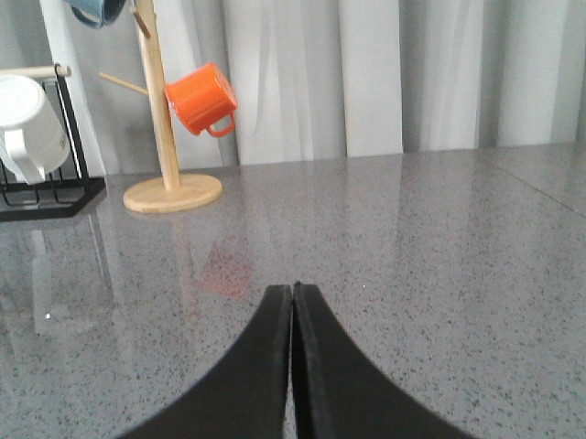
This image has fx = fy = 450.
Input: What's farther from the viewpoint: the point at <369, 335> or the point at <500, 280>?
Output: The point at <500, 280> sits farther back.
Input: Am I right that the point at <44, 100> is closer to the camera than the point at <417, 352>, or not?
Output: No
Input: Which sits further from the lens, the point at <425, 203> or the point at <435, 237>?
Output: Probably the point at <425, 203>.
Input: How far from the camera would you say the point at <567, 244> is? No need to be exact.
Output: 424 mm, roughly.
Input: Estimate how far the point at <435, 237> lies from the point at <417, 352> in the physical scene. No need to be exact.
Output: I get 183 mm.
